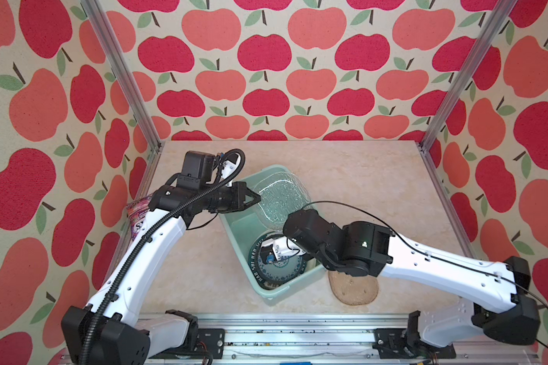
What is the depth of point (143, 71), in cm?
101.3
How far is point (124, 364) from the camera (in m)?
0.398
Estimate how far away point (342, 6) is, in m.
0.870
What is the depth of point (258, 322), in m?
0.819
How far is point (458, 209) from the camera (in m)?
1.061
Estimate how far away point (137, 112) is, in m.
1.109
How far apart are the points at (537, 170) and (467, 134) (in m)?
0.298
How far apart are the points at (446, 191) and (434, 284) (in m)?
0.817
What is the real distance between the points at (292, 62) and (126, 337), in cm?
90.8
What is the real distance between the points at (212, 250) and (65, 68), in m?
0.660
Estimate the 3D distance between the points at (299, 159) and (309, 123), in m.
0.160
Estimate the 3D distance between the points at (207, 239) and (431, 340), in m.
0.672
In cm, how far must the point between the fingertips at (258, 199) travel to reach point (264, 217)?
5.2
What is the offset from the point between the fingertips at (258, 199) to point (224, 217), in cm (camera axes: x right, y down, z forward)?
-9.9, 5.6, 4.3
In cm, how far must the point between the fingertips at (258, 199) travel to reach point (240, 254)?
14.6
